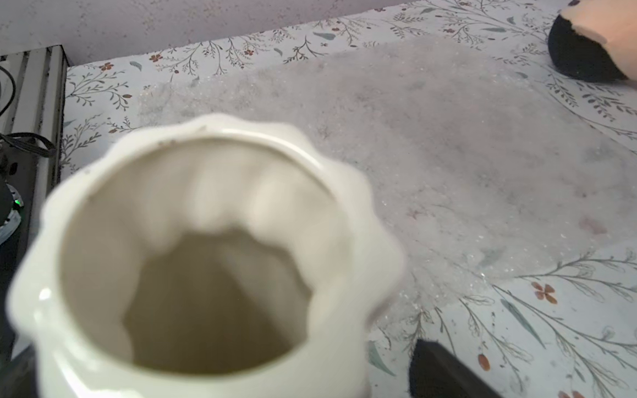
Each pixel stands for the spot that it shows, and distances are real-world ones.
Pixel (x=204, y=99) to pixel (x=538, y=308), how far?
32.3 centimeters

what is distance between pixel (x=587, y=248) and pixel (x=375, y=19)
38.5 centimeters

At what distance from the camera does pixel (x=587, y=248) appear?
30.9 centimeters

